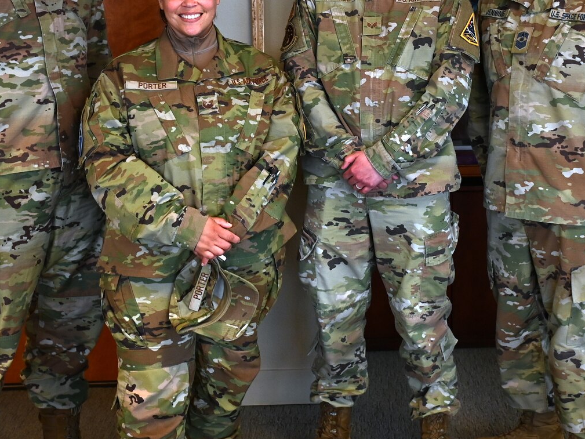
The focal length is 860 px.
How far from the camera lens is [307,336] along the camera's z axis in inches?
122

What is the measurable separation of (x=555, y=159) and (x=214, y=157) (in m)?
0.94

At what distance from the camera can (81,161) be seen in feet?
7.07

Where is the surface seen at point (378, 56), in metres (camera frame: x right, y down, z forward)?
(0.24, -0.46, 2.42)

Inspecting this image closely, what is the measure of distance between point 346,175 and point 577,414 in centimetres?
92

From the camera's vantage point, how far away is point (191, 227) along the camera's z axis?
207cm

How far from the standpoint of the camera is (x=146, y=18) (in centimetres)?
315

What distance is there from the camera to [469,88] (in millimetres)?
2386

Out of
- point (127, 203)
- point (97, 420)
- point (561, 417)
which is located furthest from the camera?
point (97, 420)

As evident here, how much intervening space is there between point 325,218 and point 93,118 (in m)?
0.73

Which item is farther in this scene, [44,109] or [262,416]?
[262,416]

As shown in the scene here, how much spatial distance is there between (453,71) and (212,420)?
1.16 metres

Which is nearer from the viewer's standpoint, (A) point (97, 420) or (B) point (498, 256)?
(B) point (498, 256)

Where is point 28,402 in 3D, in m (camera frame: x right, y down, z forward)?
(-0.97, 0.67, 3.18)

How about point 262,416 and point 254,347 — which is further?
point 262,416

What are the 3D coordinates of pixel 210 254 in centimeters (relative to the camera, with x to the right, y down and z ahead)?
(-20, 8, 209)

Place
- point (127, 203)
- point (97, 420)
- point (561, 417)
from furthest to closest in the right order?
point (97, 420), point (561, 417), point (127, 203)

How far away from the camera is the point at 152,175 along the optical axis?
6.86 ft

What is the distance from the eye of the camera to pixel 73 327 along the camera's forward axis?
2.44 metres

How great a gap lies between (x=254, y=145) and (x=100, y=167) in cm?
39

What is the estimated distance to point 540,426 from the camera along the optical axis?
2.71 metres

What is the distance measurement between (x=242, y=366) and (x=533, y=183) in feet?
3.07

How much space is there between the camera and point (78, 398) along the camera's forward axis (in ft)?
8.25
